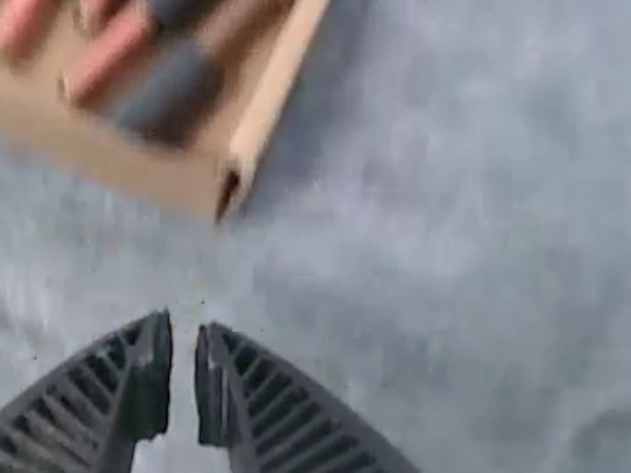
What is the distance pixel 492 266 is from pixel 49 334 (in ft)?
0.34

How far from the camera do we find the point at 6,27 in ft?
0.64

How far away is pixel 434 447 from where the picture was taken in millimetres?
174

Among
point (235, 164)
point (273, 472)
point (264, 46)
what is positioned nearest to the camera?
point (273, 472)

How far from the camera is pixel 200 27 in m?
0.21

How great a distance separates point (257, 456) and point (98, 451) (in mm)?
19

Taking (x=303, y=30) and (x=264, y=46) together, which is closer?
(x=303, y=30)

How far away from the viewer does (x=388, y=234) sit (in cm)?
19.2

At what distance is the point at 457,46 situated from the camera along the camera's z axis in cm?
21.7

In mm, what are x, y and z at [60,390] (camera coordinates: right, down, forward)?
(-34, 21, 105)

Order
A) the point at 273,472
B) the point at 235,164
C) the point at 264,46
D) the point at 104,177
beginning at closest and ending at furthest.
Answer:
the point at 273,472, the point at 235,164, the point at 104,177, the point at 264,46

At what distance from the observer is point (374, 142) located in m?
0.20

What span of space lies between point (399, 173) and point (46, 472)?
127 mm

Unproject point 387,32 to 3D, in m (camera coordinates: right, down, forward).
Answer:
(0.020, -0.056, 0.215)

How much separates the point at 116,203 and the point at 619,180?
0.413 feet

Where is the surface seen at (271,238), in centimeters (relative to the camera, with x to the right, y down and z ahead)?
(-1.0, 0.0, 18.8)

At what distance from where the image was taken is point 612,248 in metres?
0.20

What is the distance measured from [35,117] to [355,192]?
0.255 feet

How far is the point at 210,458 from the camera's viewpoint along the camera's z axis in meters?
0.17

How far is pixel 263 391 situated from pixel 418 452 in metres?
0.07

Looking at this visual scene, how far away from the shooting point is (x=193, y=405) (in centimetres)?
17.1

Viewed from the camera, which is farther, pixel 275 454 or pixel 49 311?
pixel 49 311

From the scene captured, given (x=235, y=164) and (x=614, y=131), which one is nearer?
(x=235, y=164)
